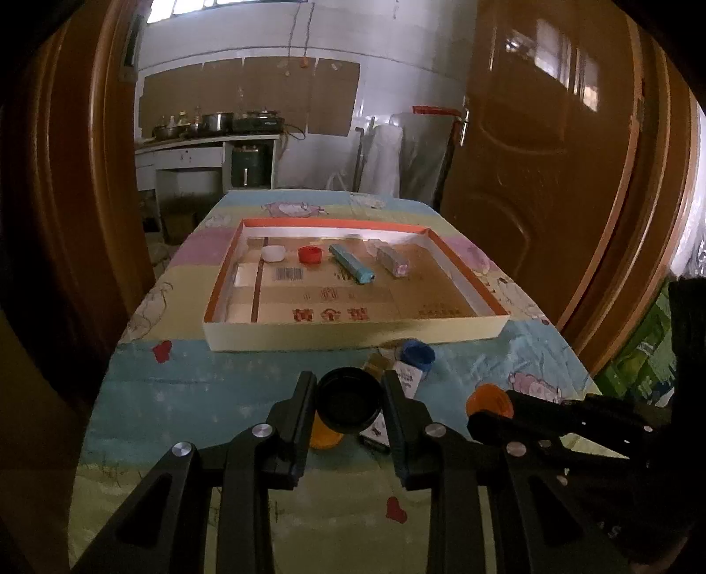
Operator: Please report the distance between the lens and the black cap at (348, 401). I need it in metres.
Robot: 0.117 meters.
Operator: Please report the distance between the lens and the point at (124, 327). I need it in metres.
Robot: 0.215 meters.
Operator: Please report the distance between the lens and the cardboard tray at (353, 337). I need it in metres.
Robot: 0.230 meters.
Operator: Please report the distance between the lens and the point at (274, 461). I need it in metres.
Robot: 0.069 meters.
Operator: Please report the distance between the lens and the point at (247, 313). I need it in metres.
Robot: 0.252 meters.
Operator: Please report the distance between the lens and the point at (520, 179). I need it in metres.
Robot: 0.645 meters.
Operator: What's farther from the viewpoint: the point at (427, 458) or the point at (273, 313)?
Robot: The point at (273, 313).
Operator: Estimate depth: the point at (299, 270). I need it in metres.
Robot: 0.320 meters.
